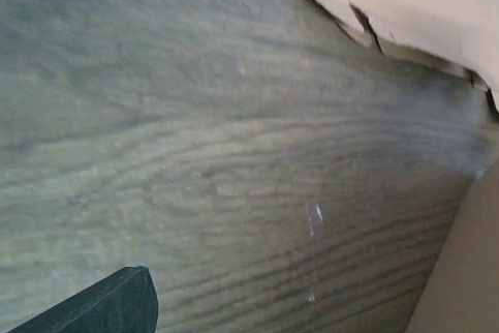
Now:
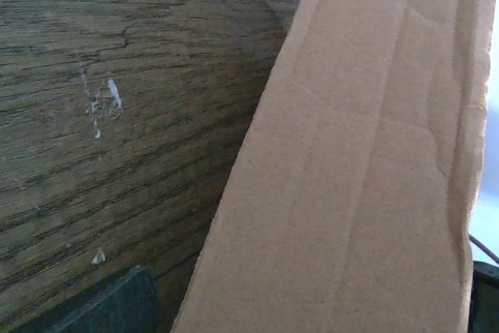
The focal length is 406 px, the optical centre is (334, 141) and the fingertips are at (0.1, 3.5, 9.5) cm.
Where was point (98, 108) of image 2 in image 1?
[312, 220]
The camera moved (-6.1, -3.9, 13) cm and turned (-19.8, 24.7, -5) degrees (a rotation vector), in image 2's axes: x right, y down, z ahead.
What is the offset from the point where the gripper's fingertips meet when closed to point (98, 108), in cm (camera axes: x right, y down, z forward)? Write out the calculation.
In image 1: (312, 220)
Lens distortion: small
Without the rotation = (312, 220) rotated by (19.8, -24.7, 5) degrees = (118, 66)
Disparity in y = 66 - 108 = -42 px
Pixels from centre = 66 - 141 = -75 px
Depth = (focal length * move down - pixels from centre * move ahead) / disparity = (406 * (-3.9) - (-75) * 13) / (-42) = (-1583.4 - (-975)) / (-42) = -608.4 / (-42) = 14.5 cm
Right of the camera = (x - centre x) * depth / focal length = (98 - 334) * 14.5 / 406 = -8.4 cm
Down from the camera = (y - centre y) * depth / focal length = (108 - 141) * 14.5 / 406 = -1.2 cm
Offset = (right, down, depth) - fingertips = (-8.4, -1.2, 14.5) - (0.1, 3.5, 9.5) = (-8.5, -4.7, 5.0) cm
Between the fingers? no
